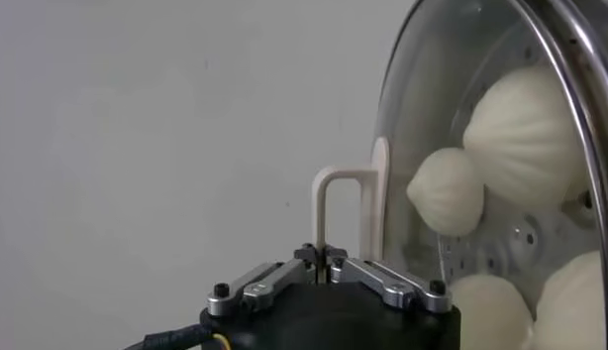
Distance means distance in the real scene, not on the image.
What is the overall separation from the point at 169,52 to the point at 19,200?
1.185ft

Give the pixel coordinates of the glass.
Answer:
(408, 130)

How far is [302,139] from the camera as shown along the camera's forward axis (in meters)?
0.527

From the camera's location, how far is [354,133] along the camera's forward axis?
526 millimetres

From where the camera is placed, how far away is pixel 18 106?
51.0 cm

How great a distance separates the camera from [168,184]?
54.2 centimetres

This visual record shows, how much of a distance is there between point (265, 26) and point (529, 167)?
0.429 meters

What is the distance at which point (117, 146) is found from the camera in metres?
0.525

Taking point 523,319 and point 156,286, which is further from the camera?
point 156,286

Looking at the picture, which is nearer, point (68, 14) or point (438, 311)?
point (438, 311)

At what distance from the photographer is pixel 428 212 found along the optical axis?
28.0 centimetres

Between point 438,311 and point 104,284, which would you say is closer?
point 438,311

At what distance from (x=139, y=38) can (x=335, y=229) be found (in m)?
0.435

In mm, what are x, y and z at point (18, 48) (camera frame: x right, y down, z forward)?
(-439, -194, 492)

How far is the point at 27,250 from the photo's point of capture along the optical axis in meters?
0.560

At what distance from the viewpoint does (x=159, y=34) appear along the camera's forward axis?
0.490 metres

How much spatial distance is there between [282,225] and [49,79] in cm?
43.7

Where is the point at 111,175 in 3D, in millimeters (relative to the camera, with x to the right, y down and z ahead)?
(-321, 0, 536)
